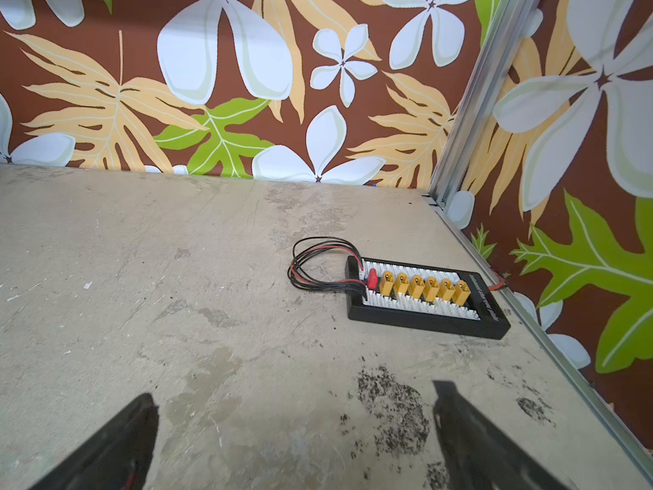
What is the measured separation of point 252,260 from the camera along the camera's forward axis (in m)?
0.302

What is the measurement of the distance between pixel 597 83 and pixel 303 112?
33.9cm

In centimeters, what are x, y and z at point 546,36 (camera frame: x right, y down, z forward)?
(26.9, -24.0, 38.5)

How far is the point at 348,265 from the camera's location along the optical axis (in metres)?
0.295

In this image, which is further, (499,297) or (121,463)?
(499,297)

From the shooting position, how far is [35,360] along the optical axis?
0.181 meters

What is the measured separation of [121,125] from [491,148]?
57.1 cm

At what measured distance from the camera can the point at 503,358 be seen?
0.860 ft

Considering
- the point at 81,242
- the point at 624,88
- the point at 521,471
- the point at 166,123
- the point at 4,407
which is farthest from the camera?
the point at 166,123

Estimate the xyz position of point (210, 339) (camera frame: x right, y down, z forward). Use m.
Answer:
(-0.095, 0.072, 0.222)

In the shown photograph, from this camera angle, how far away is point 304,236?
1.149 feet

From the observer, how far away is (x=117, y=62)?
36.6 centimetres

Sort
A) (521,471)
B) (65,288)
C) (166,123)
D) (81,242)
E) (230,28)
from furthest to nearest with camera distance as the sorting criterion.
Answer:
(166,123) > (230,28) > (81,242) > (65,288) > (521,471)

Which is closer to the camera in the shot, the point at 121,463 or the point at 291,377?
the point at 121,463

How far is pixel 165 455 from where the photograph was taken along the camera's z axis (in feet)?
0.522

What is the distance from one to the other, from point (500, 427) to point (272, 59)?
1.498 ft

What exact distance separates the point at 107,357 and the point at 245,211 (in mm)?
221

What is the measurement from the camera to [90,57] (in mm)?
356

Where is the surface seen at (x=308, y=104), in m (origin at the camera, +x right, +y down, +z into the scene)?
(-0.030, -0.204, 0.442)

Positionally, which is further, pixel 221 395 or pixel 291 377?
pixel 291 377

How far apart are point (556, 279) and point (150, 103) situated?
57.8 cm

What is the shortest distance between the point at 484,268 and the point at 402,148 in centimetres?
24.1

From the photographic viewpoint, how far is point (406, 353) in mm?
247
